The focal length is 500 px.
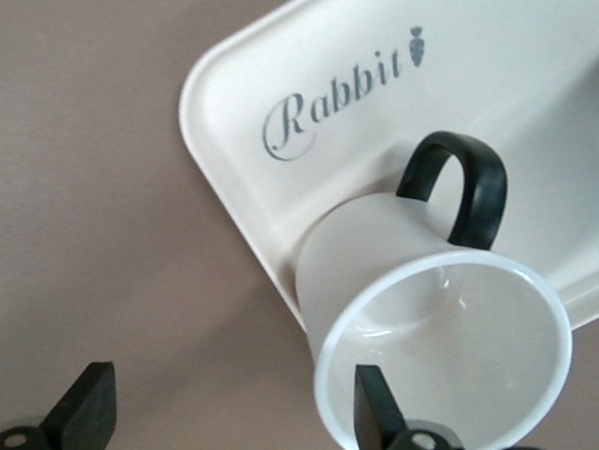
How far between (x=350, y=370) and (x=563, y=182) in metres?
0.14

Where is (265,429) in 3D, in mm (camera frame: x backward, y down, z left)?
(-299, 121, 21)

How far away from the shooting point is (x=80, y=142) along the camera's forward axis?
224mm

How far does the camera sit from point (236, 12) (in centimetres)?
21.4

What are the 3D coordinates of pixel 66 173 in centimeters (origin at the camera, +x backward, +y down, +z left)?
(-22.9, -2.4, 11.0)

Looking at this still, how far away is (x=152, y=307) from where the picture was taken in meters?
0.26

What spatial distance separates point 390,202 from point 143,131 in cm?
11.8

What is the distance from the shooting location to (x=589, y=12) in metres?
0.23

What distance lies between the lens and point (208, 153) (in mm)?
229

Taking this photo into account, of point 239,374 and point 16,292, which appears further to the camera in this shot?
point 239,374

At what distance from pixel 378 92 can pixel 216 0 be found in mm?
83

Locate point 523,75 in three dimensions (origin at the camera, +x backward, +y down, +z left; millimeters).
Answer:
(-239, -70, -105)

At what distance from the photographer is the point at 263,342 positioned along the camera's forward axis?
0.28 m

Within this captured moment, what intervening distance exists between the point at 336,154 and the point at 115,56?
0.361 feet

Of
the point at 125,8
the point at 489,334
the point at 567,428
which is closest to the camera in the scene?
the point at 125,8

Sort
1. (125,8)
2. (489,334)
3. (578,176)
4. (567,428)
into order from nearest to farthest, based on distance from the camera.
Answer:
(125,8)
(489,334)
(578,176)
(567,428)

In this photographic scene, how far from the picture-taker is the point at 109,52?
0.21m

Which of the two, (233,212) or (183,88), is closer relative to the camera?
(183,88)

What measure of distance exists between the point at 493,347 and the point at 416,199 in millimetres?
75

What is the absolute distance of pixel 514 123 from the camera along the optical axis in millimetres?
247

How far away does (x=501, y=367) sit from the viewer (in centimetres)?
22.4

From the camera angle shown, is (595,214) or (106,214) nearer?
(106,214)

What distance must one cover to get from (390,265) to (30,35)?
0.18m
